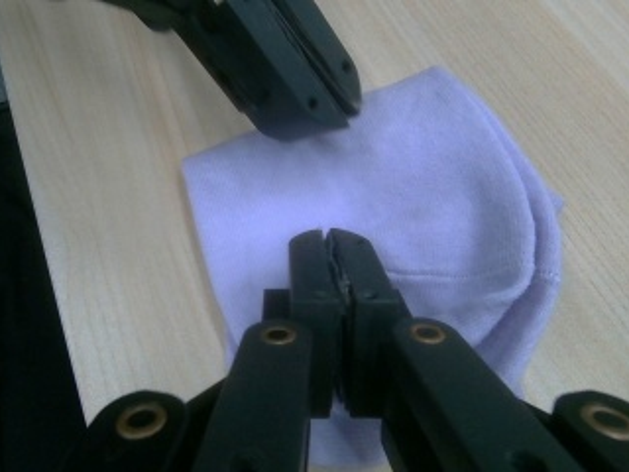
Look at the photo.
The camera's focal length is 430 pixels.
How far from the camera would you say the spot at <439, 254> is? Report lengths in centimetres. The spot at <439, 254> sits about 10 centimetres away.
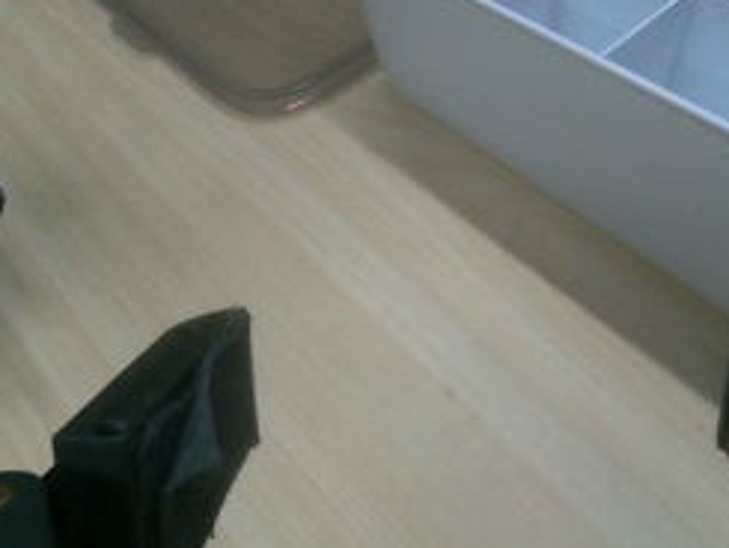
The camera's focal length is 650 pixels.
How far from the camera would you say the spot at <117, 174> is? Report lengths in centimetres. The spot at <117, 174> sits about 30 centimetres away.
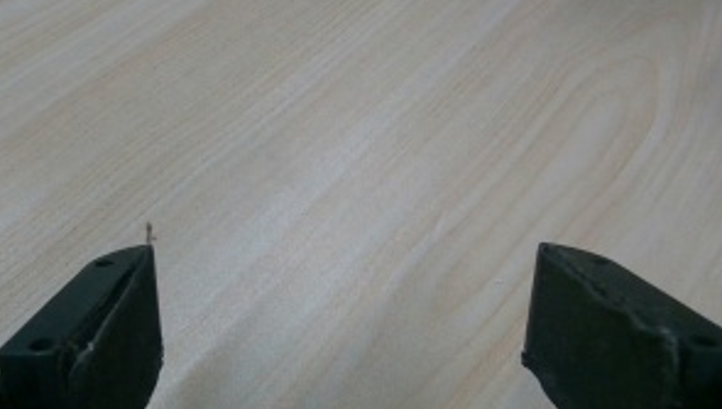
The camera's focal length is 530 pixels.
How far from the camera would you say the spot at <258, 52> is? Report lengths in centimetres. The spot at <258, 52> sits about 17 centimetres away.
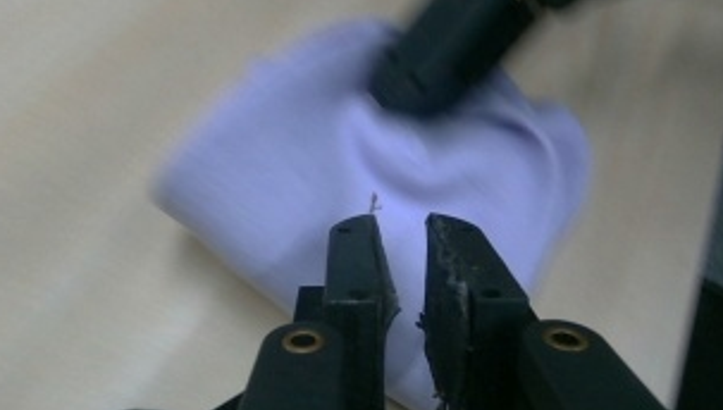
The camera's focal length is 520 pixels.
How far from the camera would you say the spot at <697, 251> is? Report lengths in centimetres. The spot at <697, 251> sits about 15 centimetres away.
